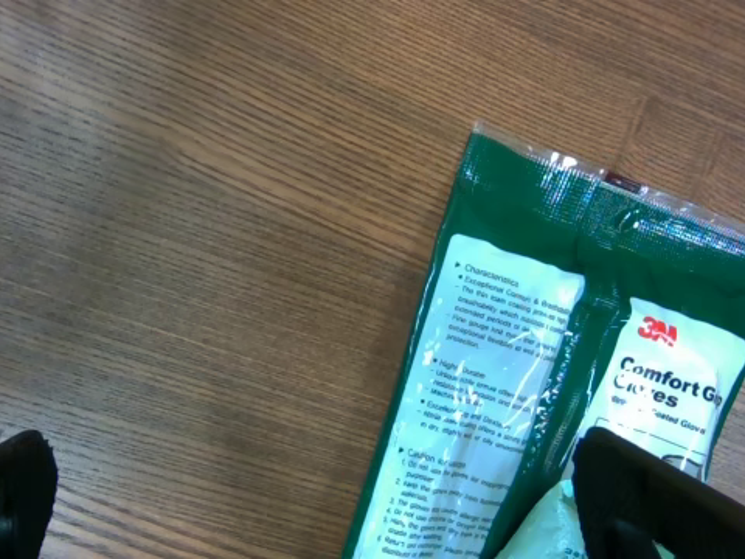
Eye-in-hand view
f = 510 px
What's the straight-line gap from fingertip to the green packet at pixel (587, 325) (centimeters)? 13.4 cm
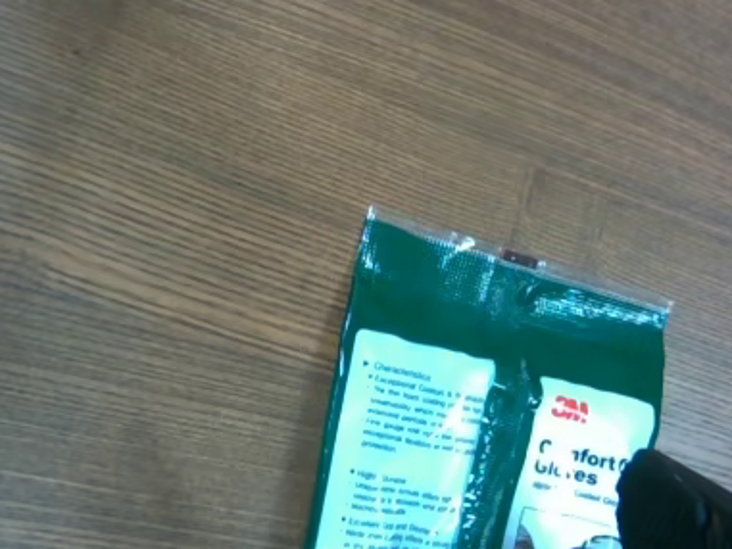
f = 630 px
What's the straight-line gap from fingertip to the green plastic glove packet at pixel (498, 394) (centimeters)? 14.3 cm
